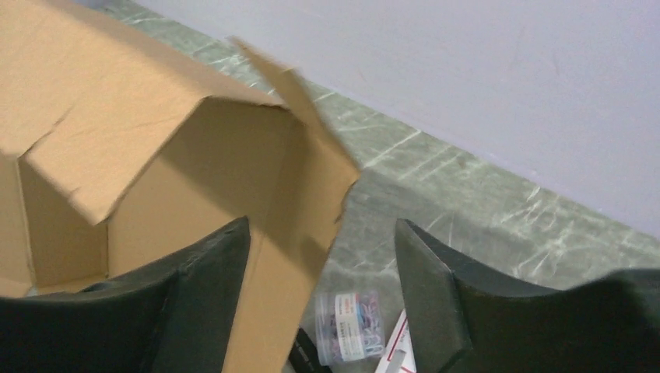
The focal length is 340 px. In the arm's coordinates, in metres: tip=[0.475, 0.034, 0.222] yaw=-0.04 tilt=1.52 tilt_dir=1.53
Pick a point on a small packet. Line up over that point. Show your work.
Small packet: at (347, 327)
Where the gripper would land: (339, 323)
Offset right in the picture ~ 0.006 m
Offset up in the picture ~ -0.003 m
Picture right, in the arm's axes = (cos(yaw), sin(yaw)) = (cos(-0.04), sin(-0.04)) = (0.999, -0.040)
Picture up, in the arm's axes = (-sin(yaw), cos(yaw)) = (0.040, 0.999)
Move = offset right * picture right + offset up * picture up = 0.006 * (0.999, -0.040) + (-0.003) * (0.040, 0.999) = (0.006, -0.003) m
New position = tip + move = (0.475, 0.034) + (0.006, -0.003) = (0.481, 0.031) m
Distance to move = sqrt(0.006**2 + (-0.003)**2) = 0.007 m
Already lined up (within 0.02 m)? 0.007 < 0.02, so yes
